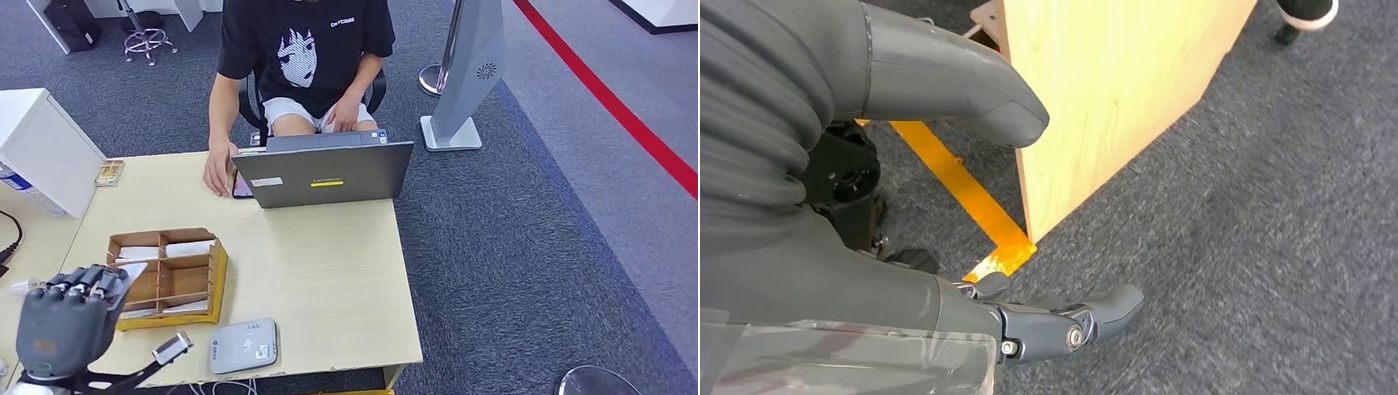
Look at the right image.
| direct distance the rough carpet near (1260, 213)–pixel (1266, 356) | 30.4cm |
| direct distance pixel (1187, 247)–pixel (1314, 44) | 79.9cm |
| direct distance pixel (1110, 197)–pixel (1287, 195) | 41.4cm |
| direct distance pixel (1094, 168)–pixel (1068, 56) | 34.4cm |
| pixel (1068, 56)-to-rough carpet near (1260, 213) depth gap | 42.9cm |
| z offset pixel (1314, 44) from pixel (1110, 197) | 23.5cm |
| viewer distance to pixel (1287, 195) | 81.6cm |
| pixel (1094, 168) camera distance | 69.1cm |
